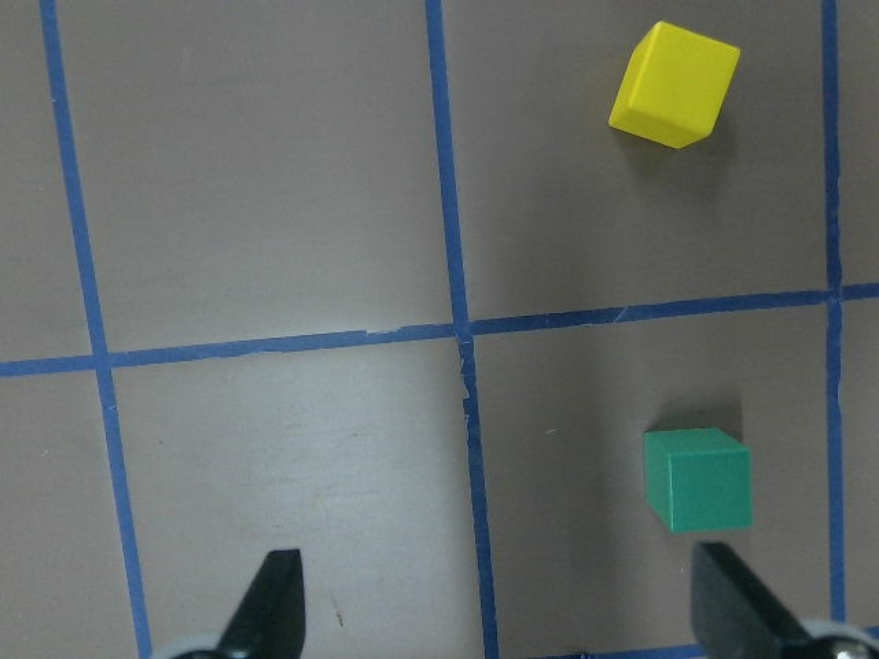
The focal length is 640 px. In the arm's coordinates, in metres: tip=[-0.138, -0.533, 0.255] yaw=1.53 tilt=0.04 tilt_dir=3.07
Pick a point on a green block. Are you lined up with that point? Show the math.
Green block: pixel (697, 470)
Where the gripper would land: (465, 392)
Gap right in the image: about 0.134 m
Gap up in the image: about -0.041 m
Image right, in the arm's axes = (cos(yaw), sin(yaw)) = (cos(1.53), sin(1.53)) = (0.041, 0.999)
Image up, in the arm's axes = (-sin(yaw), cos(yaw)) = (-0.999, 0.041)
Move = gap right * image right + gap up * image up = 0.134 * (0.041, 0.999) + (-0.041) * (-0.999, 0.041) = (0.046, 0.132) m
Goal = tip + move = (-0.138, -0.533) + (0.046, 0.132) = (-0.092, -0.401) m
Distance to move = sqrt(0.046^2 + 0.132^2) = 0.140 m
Lined up (within 0.02 m)? 0.140 >= 0.02, so no
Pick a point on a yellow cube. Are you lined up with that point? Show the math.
Yellow cube: pixel (679, 72)
Where the gripper would land: (465, 392)
Gap right in the image: about 0.119 m
Gap up in the image: about 0.184 m
Image right, in the arm's axes = (cos(yaw), sin(yaw)) = (cos(1.53), sin(1.53)) = (0.041, 0.999)
Image up, in the arm's axes = (-sin(yaw), cos(yaw)) = (-0.999, 0.041)
Move = gap right * image right + gap up * image up = 0.119 * (0.041, 0.999) + 0.184 * (-0.999, 0.041) = (-0.179, 0.126) m
Goal = tip + move = (-0.138, -0.533) + (-0.179, 0.126) = (-0.317, -0.407) m
Distance to move = sqrt((-0.179)^2 + 0.126^2) = 0.219 m
Lined up (within 0.02 m)? 0.219 >= 0.02, so no
